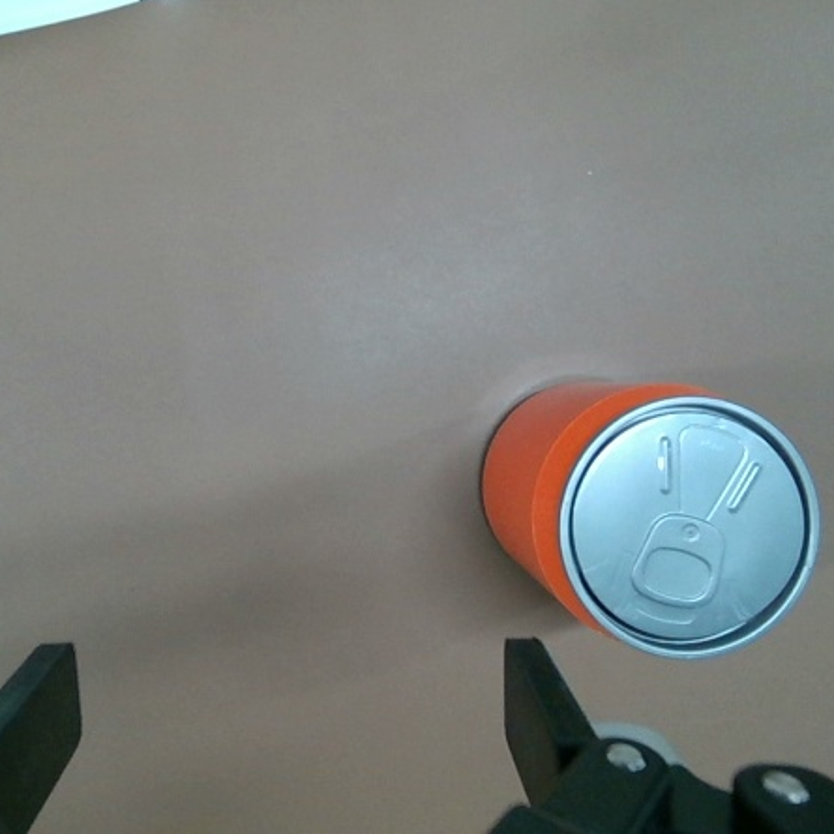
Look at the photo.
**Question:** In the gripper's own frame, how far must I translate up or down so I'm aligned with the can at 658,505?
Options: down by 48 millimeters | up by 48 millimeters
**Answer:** down by 48 millimeters

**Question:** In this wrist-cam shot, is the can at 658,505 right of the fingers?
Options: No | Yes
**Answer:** Yes

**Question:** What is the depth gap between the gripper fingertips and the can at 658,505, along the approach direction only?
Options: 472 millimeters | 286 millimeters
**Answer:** 286 millimeters

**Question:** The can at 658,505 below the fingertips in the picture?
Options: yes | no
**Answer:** no

